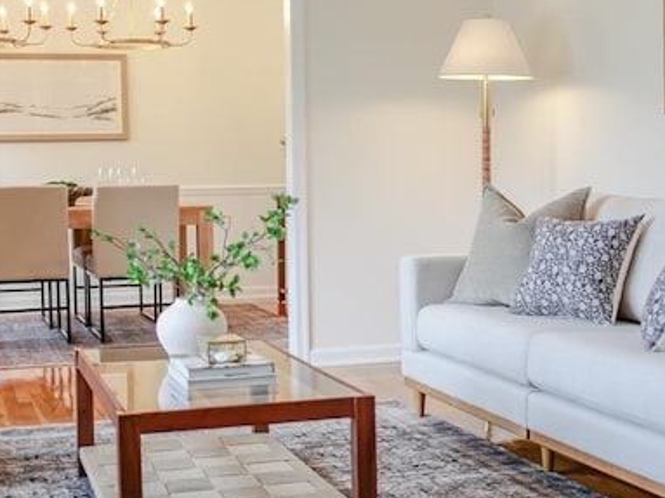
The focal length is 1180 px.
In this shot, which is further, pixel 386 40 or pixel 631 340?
pixel 386 40

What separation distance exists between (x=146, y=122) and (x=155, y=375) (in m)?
5.30

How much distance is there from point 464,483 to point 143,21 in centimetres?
563

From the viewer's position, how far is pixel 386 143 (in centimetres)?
593

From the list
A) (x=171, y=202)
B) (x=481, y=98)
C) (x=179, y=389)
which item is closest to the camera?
(x=179, y=389)

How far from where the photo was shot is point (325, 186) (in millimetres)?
5846

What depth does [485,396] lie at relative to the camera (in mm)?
3930

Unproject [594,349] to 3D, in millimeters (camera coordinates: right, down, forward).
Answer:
(732, 281, 3269)

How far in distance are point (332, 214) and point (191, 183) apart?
2.84m

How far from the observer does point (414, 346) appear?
453cm

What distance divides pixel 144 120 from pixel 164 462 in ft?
16.8

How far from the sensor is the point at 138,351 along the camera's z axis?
3803 mm

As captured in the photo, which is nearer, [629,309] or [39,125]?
[629,309]

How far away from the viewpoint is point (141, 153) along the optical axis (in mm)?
8367

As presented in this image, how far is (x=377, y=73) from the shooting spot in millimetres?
5884

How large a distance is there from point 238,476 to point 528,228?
155 cm

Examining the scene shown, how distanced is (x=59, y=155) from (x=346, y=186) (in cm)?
306

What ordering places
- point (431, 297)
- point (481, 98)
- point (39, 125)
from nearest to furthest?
point (431, 297)
point (481, 98)
point (39, 125)

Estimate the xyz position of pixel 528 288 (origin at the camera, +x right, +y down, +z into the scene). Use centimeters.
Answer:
(68, 14, 407)

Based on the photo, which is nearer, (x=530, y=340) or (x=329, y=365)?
(x=530, y=340)

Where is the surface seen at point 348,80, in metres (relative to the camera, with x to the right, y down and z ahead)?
(0.08, -0.84, 5.84)

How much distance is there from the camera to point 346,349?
5.92 metres

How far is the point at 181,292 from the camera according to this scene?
7036 millimetres
